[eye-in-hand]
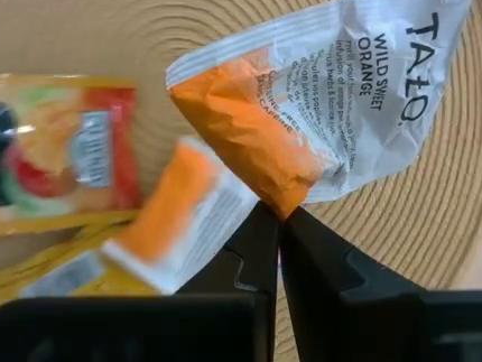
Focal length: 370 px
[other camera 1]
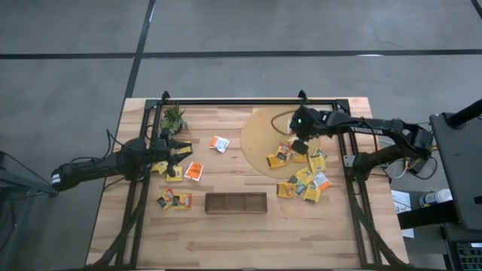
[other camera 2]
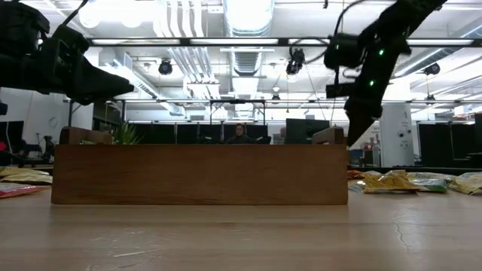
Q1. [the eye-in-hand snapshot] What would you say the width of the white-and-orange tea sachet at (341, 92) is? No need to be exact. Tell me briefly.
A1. 5 cm, roughly.

